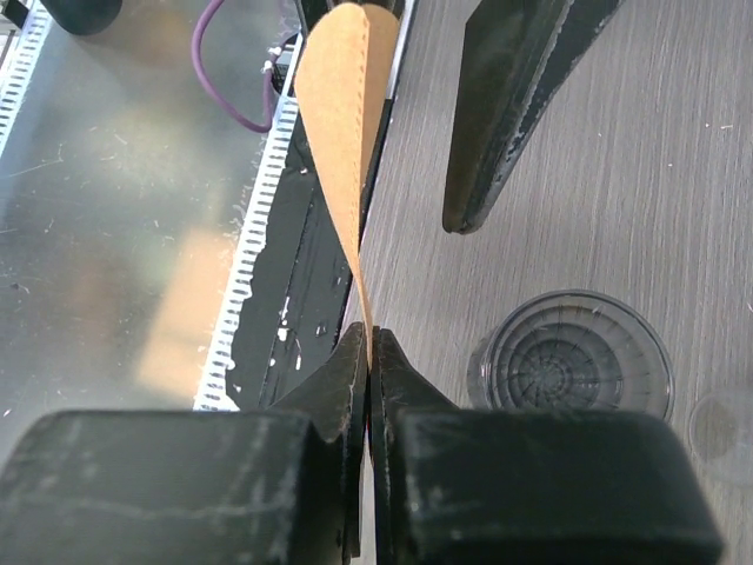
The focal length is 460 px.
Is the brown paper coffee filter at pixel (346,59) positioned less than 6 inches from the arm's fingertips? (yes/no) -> yes
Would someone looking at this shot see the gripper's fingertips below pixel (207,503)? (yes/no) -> no
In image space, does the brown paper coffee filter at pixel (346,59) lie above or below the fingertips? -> above
